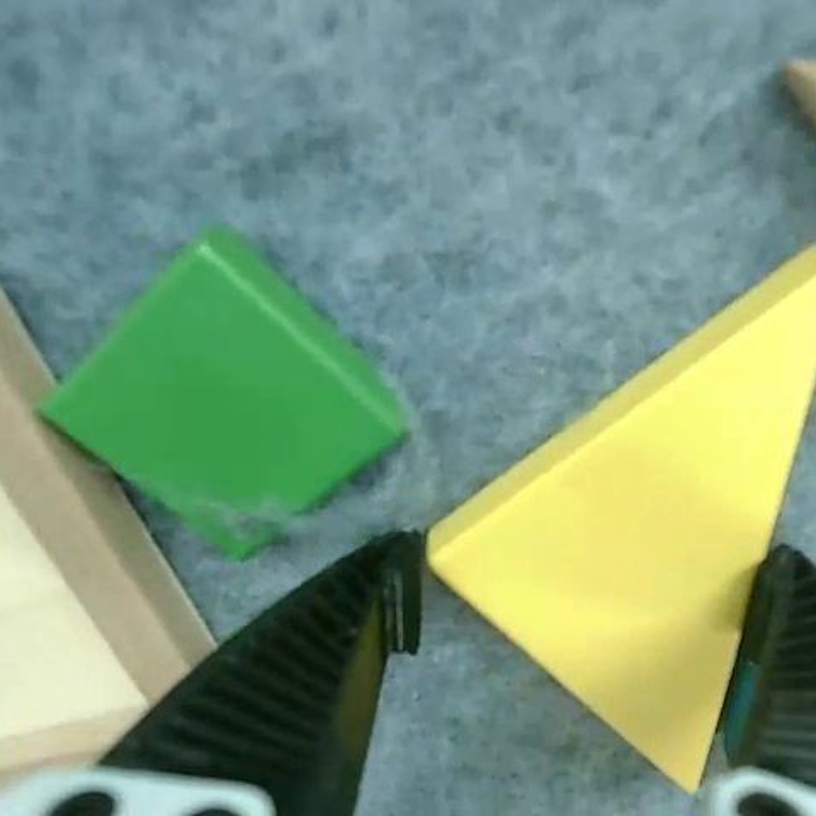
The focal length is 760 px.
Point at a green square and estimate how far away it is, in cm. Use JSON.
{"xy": [221, 393], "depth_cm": 9.8}
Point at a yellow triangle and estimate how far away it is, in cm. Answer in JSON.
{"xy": [655, 561], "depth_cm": 10.9}
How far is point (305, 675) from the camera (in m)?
0.090
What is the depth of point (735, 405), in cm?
9.9
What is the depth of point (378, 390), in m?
0.101
